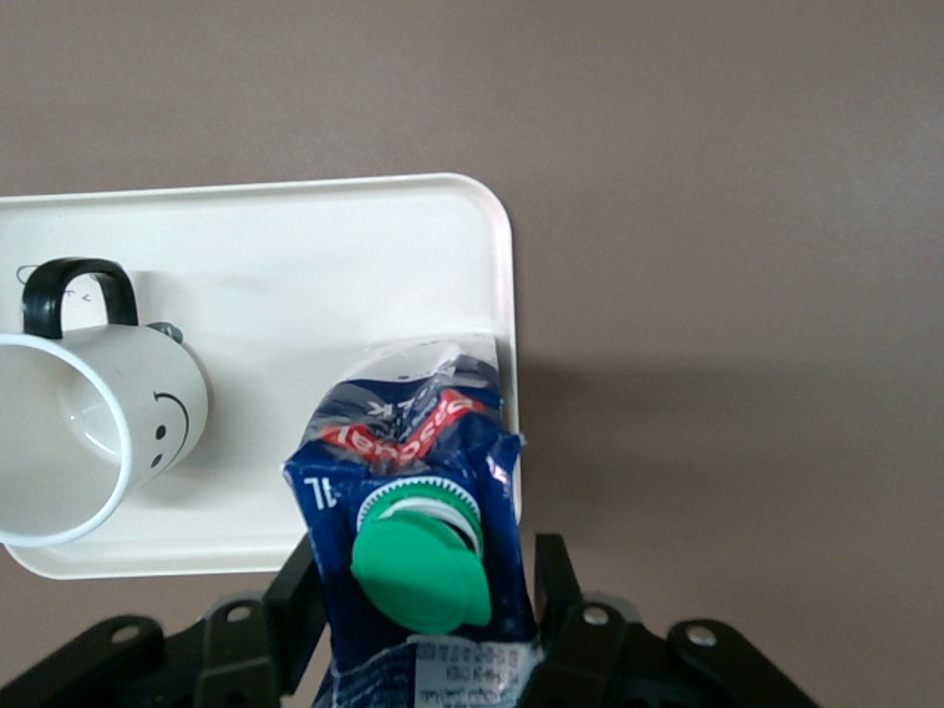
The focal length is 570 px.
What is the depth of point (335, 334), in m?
0.322
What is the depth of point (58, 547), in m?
0.347
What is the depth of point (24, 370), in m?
0.288
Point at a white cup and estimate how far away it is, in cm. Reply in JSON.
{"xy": [103, 438], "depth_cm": 32.8}
